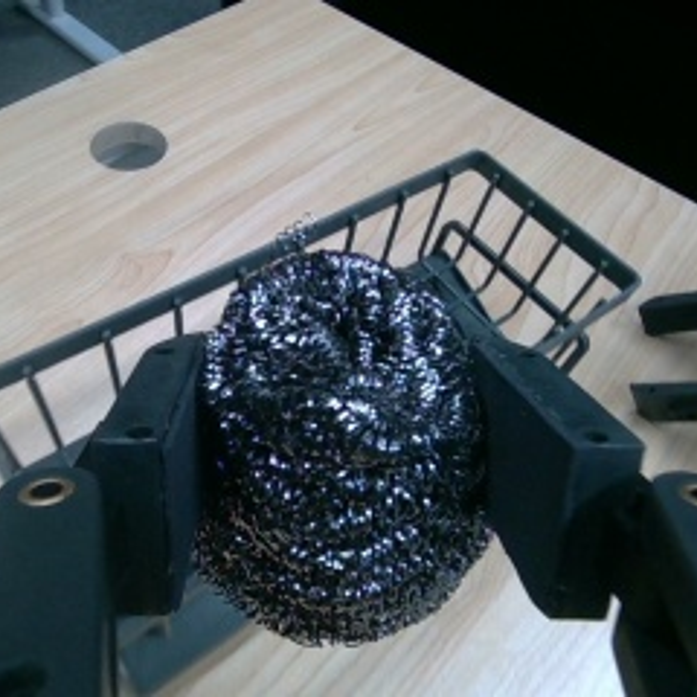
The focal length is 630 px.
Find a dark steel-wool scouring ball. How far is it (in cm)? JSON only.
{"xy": [341, 541], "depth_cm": 8.7}
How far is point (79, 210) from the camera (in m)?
0.371
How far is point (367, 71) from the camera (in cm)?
48.3
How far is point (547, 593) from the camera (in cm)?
7.8
